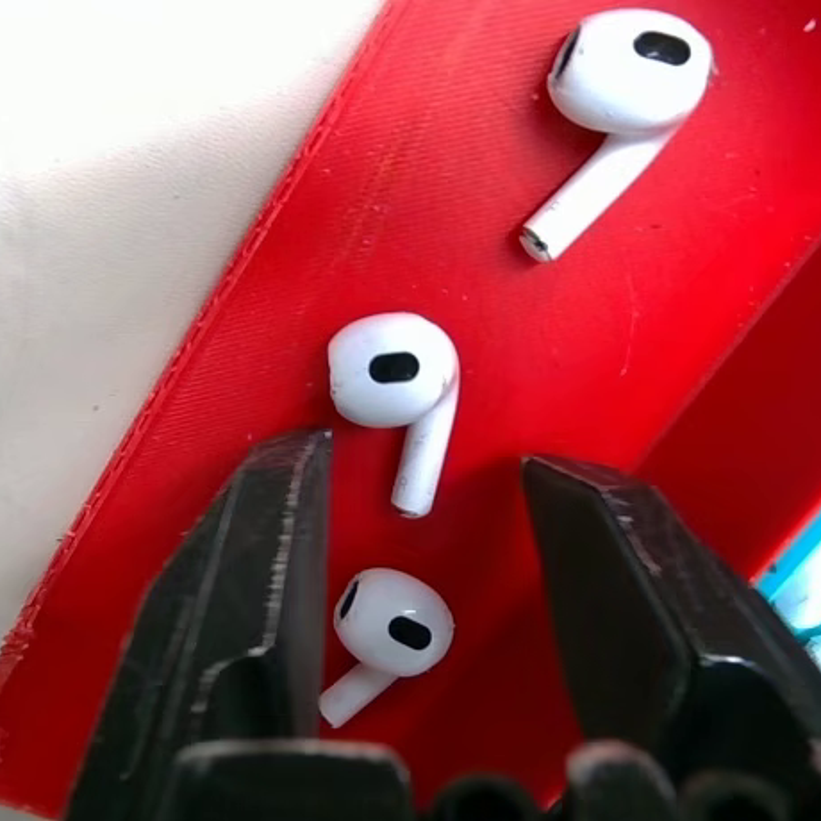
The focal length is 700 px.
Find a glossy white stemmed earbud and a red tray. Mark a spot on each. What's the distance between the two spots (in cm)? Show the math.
Glossy white stemmed earbud: pixel (393, 361), depth ≈ 9.0 cm
Red tray: pixel (634, 356), depth ≈ 10.5 cm
Offset in the image plane ≈ 3.6 cm
Depth offset = 10.5 − 9.0 = 1.5 cm
Total distance = √(offset in the image plane² + depth offset²) = √(3.6² + 1.5²) = 3.9 cm
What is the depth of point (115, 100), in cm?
8.7
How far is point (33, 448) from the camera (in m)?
0.10
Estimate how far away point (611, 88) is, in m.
0.08
